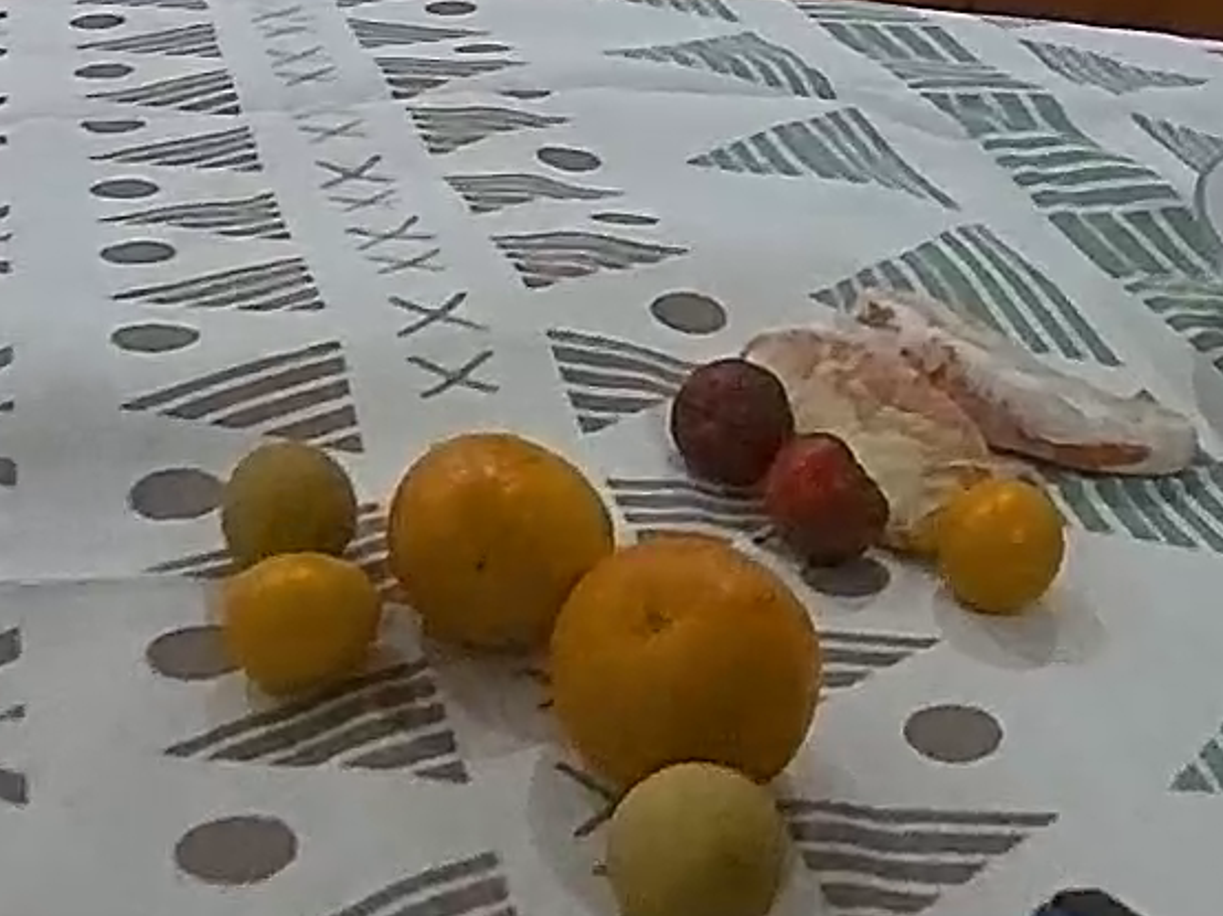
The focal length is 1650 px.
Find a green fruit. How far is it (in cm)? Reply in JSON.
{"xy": [696, 848], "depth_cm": 23.3}
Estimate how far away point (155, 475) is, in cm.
32.7
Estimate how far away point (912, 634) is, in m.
0.31
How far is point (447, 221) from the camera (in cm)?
42.0
